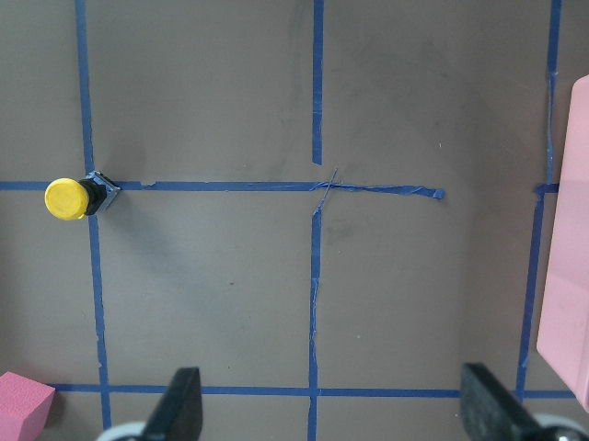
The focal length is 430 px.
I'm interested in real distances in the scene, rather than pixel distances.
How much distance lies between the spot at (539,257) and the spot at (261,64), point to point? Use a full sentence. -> distance from the spot at (539,257) to the spot at (261,64) is roughly 35.8 cm
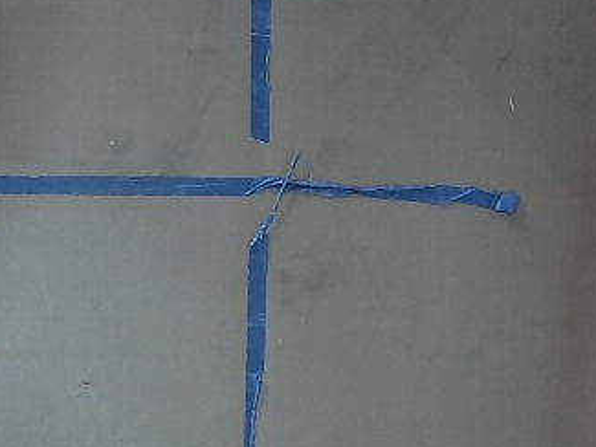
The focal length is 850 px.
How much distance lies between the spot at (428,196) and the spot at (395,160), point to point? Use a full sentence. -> distance from the spot at (428,196) to the spot at (395,160) is roughly 2.6 cm
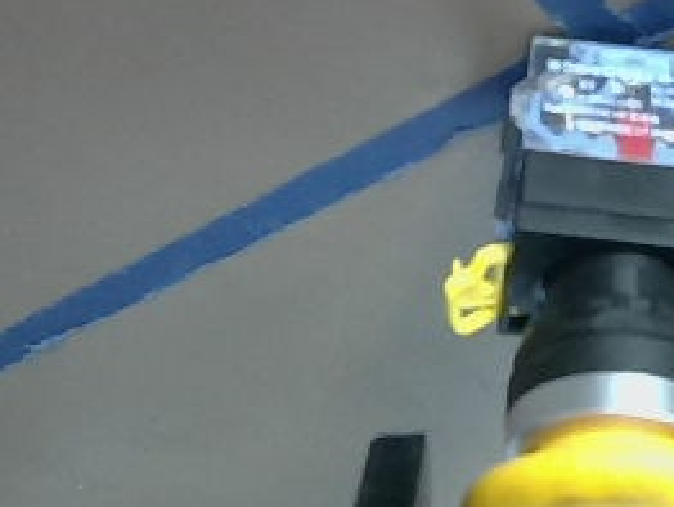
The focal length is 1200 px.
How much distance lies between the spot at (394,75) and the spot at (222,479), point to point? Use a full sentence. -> distance from the spot at (394,75) to the spot at (222,479) is roughly 14.5 cm
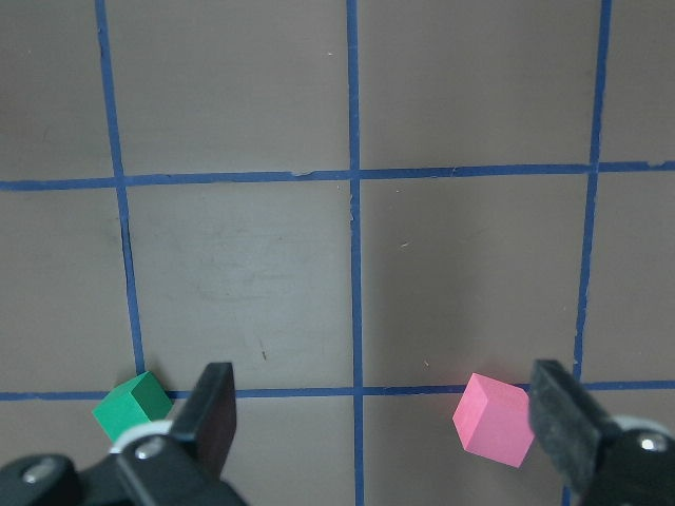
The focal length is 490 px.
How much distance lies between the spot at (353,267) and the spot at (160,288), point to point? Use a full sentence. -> distance from the spot at (353,267) to the spot at (160,288) is roughly 20.5 cm
